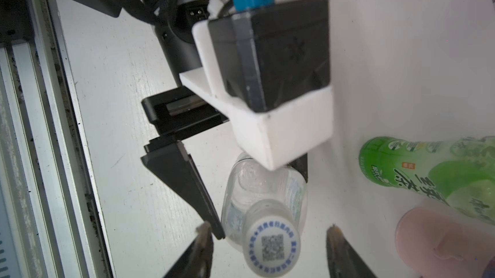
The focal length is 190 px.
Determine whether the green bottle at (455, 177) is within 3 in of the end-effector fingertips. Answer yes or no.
no

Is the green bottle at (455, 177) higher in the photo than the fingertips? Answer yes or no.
Yes.

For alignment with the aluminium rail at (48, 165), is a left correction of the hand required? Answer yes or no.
yes

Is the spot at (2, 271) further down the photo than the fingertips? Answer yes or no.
Yes.

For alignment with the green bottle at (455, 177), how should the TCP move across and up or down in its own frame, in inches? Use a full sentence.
The gripper should go 6.2 in to the right and 0.8 in down.

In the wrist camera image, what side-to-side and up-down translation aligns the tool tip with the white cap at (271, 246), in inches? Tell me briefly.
Move 0.1 in to the right and 0.1 in down.

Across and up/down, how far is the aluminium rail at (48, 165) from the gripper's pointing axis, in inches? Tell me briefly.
Move 12.1 in to the left and 3.0 in down.

